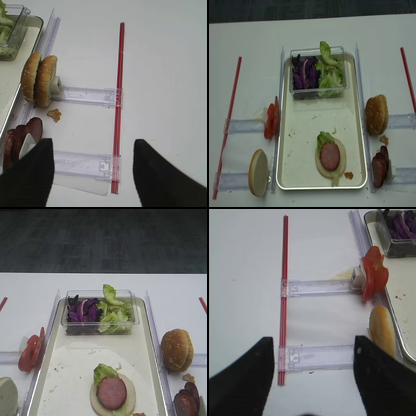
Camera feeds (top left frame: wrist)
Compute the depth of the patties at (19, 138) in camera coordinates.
Roughly 29.2 cm from the viewpoint.
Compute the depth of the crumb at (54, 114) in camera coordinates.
Roughly 37.5 cm from the viewpoint.
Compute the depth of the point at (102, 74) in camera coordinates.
Roughly 43.0 cm from the viewpoint.
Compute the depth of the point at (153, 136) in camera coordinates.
Roughly 36.0 cm from the viewpoint.
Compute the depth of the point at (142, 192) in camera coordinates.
Roughly 10.4 cm from the viewpoint.
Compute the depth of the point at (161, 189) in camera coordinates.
Roughly 7.8 cm from the viewpoint.
